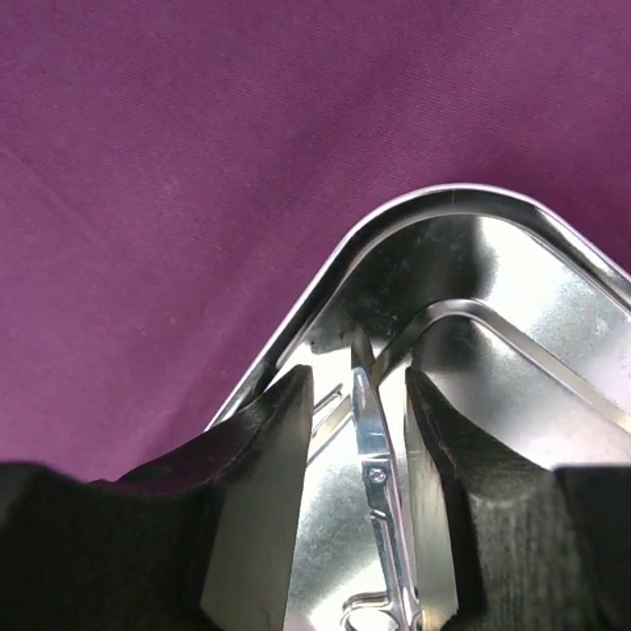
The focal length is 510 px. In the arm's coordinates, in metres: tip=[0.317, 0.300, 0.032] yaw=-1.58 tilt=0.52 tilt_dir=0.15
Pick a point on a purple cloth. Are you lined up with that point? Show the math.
Purple cloth: at (170, 158)
Going straight down, the gripper lands at: (356, 379)
Offset right in the picture ≈ -0.052 m
Offset up in the picture ≈ 0.062 m
Picture right, in the arm's axes = (cos(yaw), sin(yaw)) = (cos(-1.58), sin(-1.58)) = (-0.009, -1.000)
Picture up, in the arm's axes = (-sin(yaw), cos(yaw)) = (1.000, -0.009)
Move = offset right × picture right + offset up × picture up = -0.052 × (-0.009, -1.000) + 0.062 × (1.000, -0.009) = (0.062, 0.051) m
Goal = tip + move = (0.317, 0.300) + (0.062, 0.051) = (0.379, 0.351) m
Length of the move = √(0.062² + 0.051²) = 0.080 m
Lined up (within 0.02 m)? 0.080 ≥ 0.02, so no
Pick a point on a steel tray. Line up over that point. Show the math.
Steel tray: at (468, 285)
Going straight down, the gripper lands at: (356, 379)
Offset right in the picture ≈ 0.032 m
Offset up in the picture ≈ 0.027 m
Picture right, in the arm's axes = (cos(yaw), sin(yaw)) = (cos(-1.58), sin(-1.58)) = (-0.009, -1.000)
Picture up, in the arm's axes = (-sin(yaw), cos(yaw)) = (1.000, -0.009)
Move = offset right × picture right + offset up × picture up = 0.032 × (-0.009, -1.000) + 0.027 × (1.000, -0.009) = (0.027, -0.032) m
Goal = tip + move = (0.317, 0.300) + (0.027, -0.032) = (0.344, 0.268) m
Length of the move = √(0.027² + (-0.032)²) = 0.042 m
Already lined up (within 0.02 m)? 0.042 ≥ 0.02, so no
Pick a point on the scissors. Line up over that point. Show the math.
Scissors: at (396, 604)
Going straight down, the gripper lands at: (356, 379)
Offset right in the picture ≈ 0.013 m
Offset up in the picture ≈ -0.095 m
Picture right, in the arm's axes = (cos(yaw), sin(yaw)) = (cos(-1.58), sin(-1.58)) = (-0.009, -1.000)
Picture up, in the arm's axes = (-sin(yaw), cos(yaw)) = (1.000, -0.009)
Move = offset right × picture right + offset up × picture up = 0.013 × (-0.009, -1.000) + (-0.095) × (1.000, -0.009) = (-0.095, -0.012) m
Goal = tip + move = (0.317, 0.300) + (-0.095, -0.012) = (0.222, 0.288) m
Length of the move = √((-0.095)² + (-0.012)²) = 0.096 m
Already lined up (within 0.02 m)? 0.096 ≥ 0.02, so no
